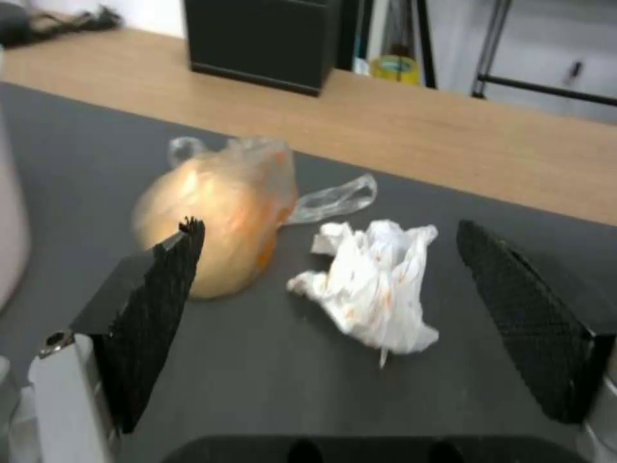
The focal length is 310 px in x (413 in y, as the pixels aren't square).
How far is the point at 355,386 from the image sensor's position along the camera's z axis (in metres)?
0.177

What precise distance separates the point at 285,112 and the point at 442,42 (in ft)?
8.096

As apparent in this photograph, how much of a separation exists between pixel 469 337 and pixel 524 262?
12.9 cm

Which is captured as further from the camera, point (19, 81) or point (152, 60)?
point (152, 60)

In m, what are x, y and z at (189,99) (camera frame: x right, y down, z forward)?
(-0.150, -0.126, 0.391)

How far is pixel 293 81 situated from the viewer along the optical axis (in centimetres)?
42.9

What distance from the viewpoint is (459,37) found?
2346 millimetres

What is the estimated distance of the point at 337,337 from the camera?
19.5 centimetres

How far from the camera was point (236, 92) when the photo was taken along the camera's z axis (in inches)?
16.49

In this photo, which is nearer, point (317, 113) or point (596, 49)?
point (317, 113)

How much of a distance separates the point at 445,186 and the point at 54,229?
13.14 inches

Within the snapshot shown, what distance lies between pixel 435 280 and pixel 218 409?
16.3 centimetres

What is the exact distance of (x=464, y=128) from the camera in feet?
1.361

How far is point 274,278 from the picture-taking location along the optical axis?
219 millimetres

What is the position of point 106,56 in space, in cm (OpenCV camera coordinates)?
(-29.9, -19.6, 45.8)

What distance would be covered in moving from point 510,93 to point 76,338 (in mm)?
2965

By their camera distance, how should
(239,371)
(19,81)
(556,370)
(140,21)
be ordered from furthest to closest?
1. (140,21)
2. (19,81)
3. (239,371)
4. (556,370)

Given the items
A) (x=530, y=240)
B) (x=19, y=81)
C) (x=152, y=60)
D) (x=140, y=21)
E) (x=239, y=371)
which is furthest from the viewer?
(x=140, y=21)

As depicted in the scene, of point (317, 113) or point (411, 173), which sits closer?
point (411, 173)

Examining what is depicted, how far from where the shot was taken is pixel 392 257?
0.204 metres

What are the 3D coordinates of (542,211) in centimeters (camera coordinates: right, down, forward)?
(23.5, -1.7, 31.2)

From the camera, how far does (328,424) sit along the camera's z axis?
163 millimetres

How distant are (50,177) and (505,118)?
1.826 feet
